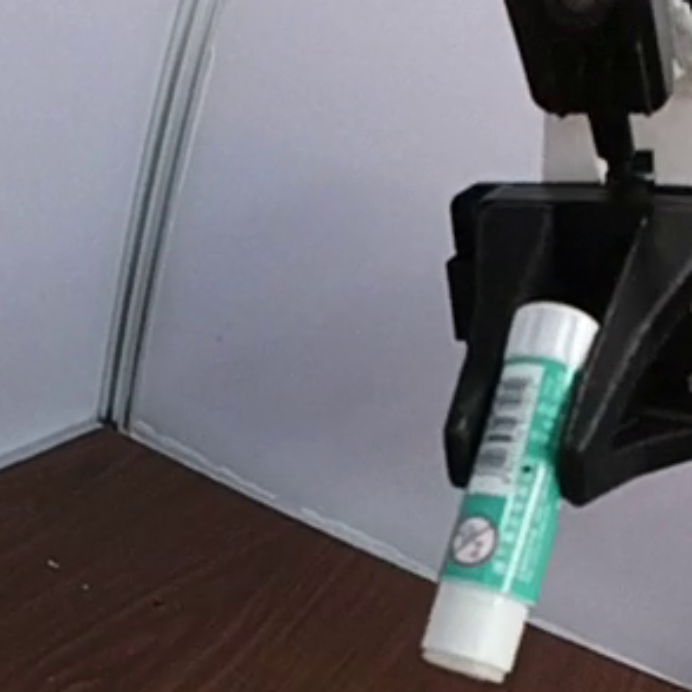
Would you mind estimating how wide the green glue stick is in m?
0.017
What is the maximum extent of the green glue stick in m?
0.075
